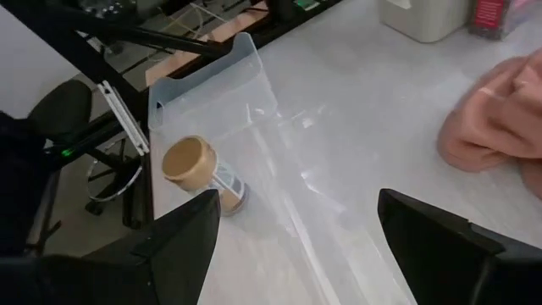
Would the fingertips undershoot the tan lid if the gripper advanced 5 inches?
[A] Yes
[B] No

A

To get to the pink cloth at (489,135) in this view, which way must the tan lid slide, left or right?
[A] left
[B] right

B

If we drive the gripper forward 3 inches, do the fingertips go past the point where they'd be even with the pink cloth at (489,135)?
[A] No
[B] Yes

A

